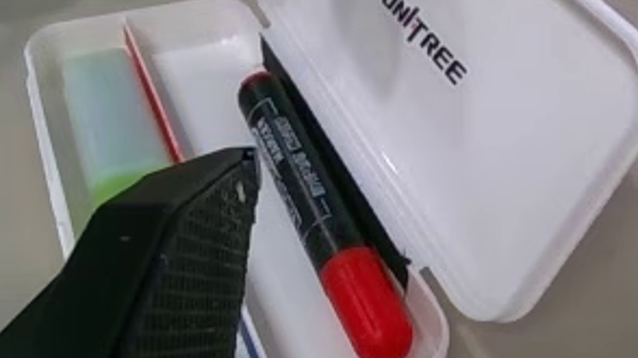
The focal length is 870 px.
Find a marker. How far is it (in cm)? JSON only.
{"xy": [356, 287], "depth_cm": 20.8}
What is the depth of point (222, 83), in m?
0.287
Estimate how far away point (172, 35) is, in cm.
30.0
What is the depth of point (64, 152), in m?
0.249
